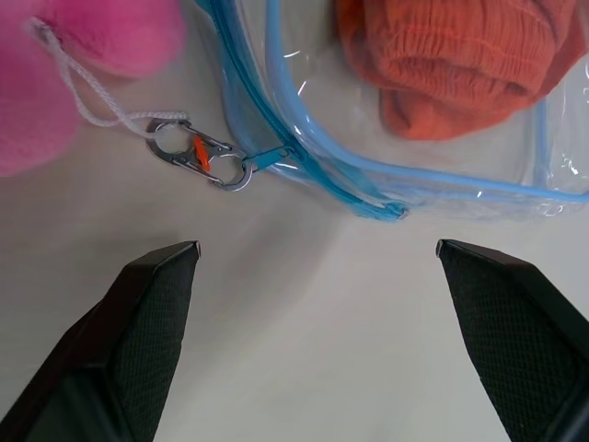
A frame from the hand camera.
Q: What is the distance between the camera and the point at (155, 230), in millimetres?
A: 113
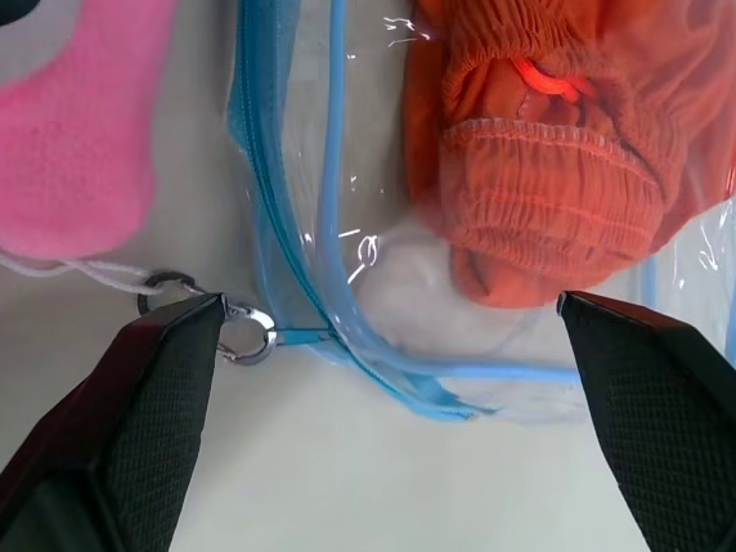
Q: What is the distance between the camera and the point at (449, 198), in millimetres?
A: 138
